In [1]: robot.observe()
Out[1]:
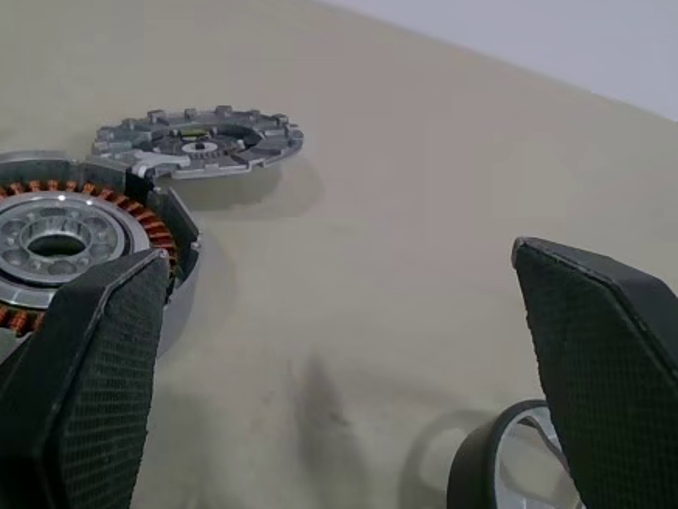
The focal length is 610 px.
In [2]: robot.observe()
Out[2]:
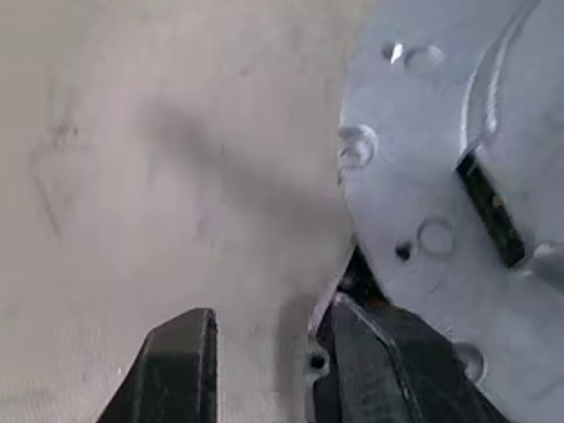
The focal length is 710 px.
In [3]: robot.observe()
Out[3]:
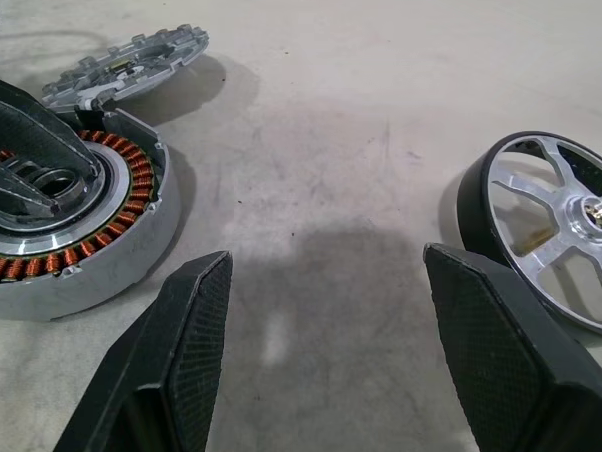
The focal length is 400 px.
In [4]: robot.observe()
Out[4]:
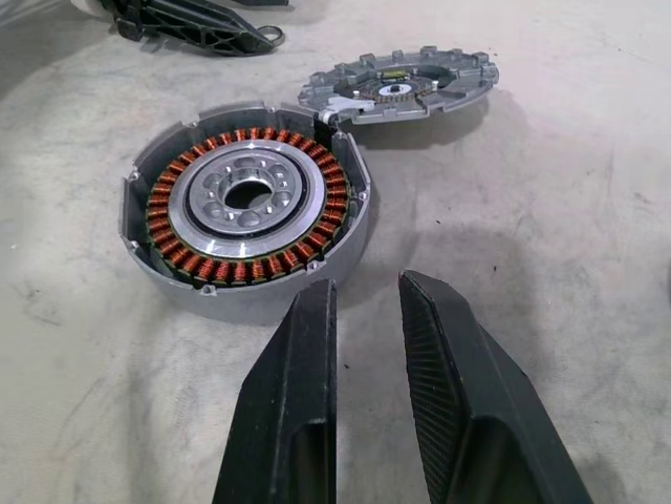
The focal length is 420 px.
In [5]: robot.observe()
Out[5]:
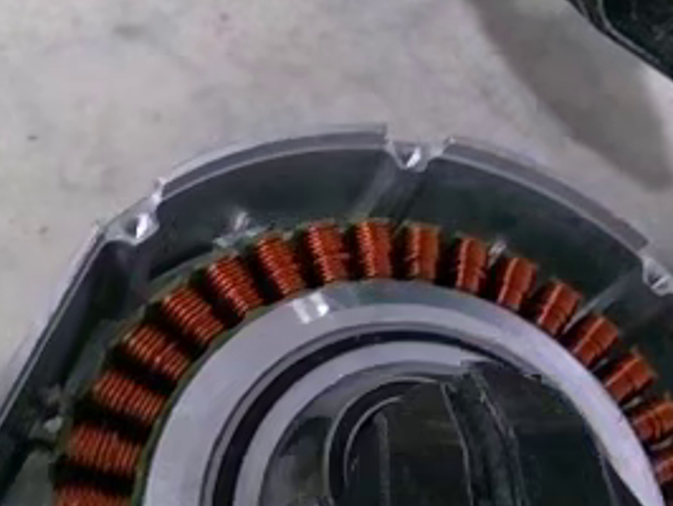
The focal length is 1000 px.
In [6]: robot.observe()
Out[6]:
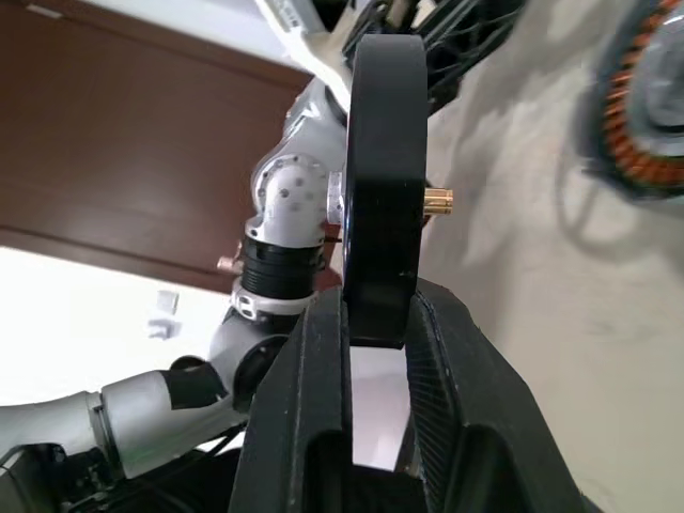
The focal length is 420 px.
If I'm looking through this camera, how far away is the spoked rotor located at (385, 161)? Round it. 3 inches.
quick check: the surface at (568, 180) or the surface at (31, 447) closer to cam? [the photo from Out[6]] The surface at (568, 180).
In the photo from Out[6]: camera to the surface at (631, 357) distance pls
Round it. 6 inches.
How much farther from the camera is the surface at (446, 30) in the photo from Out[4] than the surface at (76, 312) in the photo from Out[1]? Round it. 7 inches.
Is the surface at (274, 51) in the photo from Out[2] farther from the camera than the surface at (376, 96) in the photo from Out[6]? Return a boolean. True
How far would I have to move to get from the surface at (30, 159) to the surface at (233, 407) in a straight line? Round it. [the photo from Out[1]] 4 inches.
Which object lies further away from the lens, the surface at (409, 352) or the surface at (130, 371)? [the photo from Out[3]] The surface at (409, 352).
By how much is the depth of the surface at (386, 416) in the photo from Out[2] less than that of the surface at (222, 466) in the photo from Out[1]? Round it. 3 inches.
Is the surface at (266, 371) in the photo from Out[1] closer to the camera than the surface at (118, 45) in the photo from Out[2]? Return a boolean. False
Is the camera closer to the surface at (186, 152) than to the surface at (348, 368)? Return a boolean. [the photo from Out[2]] False
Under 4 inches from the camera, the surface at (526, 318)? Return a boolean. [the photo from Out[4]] False
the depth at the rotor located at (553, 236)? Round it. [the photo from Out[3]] 5 inches.
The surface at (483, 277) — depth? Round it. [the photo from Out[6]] 10 inches.
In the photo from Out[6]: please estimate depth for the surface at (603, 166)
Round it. 6 inches.
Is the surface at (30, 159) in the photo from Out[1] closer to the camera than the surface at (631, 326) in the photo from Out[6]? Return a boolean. False
